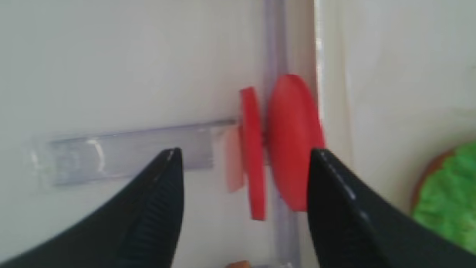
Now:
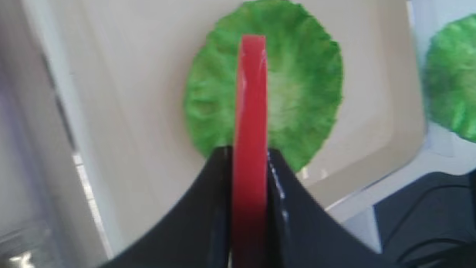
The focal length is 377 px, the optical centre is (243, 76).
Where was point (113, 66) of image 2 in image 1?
[359, 160]
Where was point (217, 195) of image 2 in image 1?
on the gripper
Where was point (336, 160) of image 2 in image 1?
out of view
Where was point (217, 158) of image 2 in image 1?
on the gripper
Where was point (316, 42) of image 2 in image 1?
out of view
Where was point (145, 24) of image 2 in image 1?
[391, 132]
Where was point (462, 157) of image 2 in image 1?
out of view
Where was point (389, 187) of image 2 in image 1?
out of view
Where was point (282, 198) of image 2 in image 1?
on the gripper
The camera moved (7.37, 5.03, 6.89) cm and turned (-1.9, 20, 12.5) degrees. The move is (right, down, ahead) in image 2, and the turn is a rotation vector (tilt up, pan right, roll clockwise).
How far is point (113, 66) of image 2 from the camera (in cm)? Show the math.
Same point in image 1: (359, 160)
Lens distortion: small
Without the rotation = (359, 160) rotated by (1.9, -20, -12.5) degrees = (238, 131)
Disparity in x = 238 − 113 = 125 px
Pixels from centre = 238 − 243 = -5 px
Depth = (focal length × move right − pixels from centre × move ahead) ÷ disparity = (377 × 7.37 − (-5) × 6.89) ÷ 125 = (2778.49 − (-34.45)) ÷ 125 = 2812.94 ÷ 125 = 22.5 cm
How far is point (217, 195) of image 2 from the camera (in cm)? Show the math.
Same point in image 1: it moves with the camera, so can't triangulate
Depth by eye ≈ 8.7 cm
